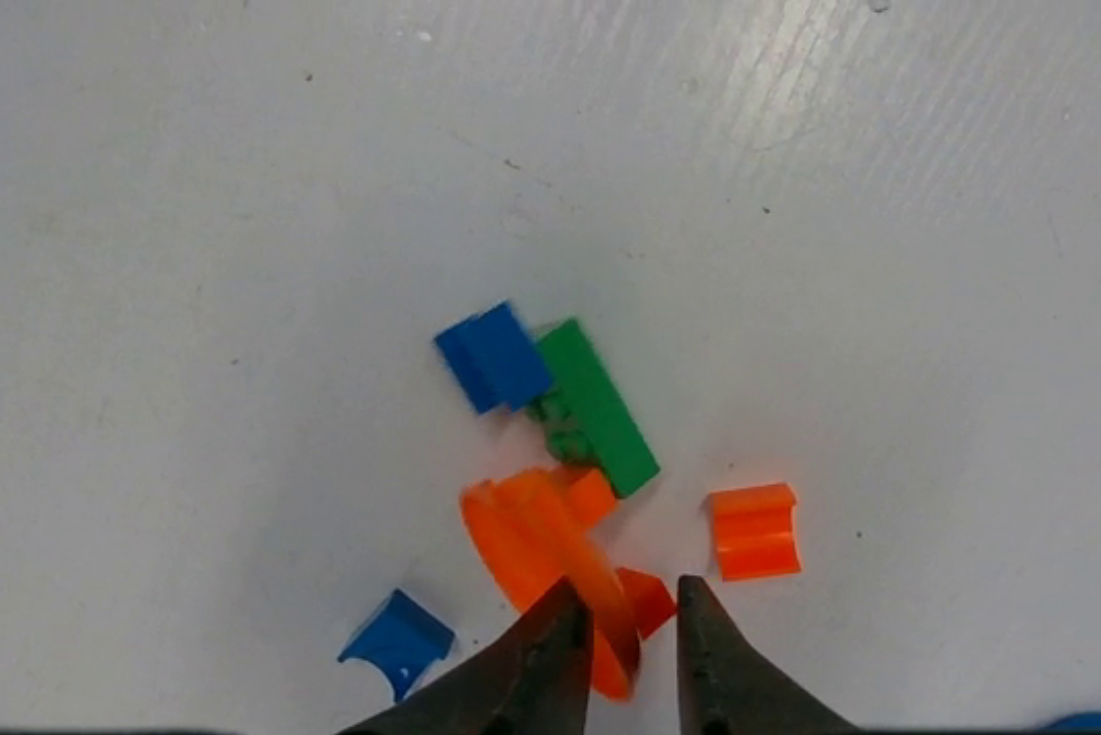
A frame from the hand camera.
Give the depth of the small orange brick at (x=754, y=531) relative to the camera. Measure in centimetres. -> 15.9 cm
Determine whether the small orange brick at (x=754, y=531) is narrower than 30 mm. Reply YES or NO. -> YES
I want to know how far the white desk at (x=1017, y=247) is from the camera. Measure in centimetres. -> 14.9 cm
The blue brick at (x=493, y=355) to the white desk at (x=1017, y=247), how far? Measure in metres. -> 0.097 m
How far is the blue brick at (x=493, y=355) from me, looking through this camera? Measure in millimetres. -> 141 mm
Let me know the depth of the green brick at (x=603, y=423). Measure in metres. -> 0.147 m
